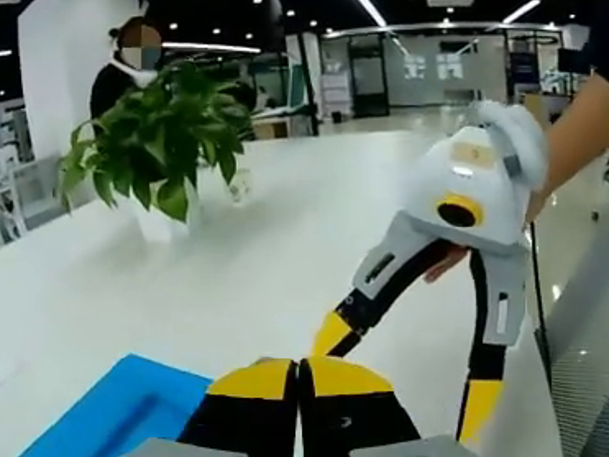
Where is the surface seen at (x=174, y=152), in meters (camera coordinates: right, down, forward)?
(-0.215, -0.124, 0.536)

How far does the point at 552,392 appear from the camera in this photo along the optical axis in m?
0.234

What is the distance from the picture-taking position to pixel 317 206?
750 millimetres

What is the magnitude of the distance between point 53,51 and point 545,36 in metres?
7.226

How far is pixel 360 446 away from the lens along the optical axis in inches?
2.42

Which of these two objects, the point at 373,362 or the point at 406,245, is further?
the point at 373,362

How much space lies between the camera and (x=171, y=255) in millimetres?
593

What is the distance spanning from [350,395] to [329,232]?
536 millimetres

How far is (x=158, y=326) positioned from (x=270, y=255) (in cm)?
21.8

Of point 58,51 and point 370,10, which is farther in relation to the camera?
point 370,10

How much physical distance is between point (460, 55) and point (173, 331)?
20.138ft

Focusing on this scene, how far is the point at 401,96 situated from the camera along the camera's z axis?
17.789 ft

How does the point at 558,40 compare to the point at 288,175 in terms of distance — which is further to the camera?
the point at 558,40

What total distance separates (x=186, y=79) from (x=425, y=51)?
569.8 cm

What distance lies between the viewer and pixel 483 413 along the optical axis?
163 mm

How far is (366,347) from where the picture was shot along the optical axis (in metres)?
0.338

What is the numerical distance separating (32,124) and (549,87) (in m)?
7.450

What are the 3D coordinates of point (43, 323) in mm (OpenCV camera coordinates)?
(-387, 151, 398)

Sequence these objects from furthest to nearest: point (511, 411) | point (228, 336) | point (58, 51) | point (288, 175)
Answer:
point (58, 51)
point (288, 175)
point (228, 336)
point (511, 411)

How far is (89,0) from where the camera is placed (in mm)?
2312

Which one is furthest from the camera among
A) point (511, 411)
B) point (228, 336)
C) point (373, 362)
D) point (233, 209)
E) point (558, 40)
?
point (558, 40)

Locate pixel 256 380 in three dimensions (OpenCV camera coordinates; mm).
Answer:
(-13, 44, 93)

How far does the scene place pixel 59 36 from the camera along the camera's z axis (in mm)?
2197
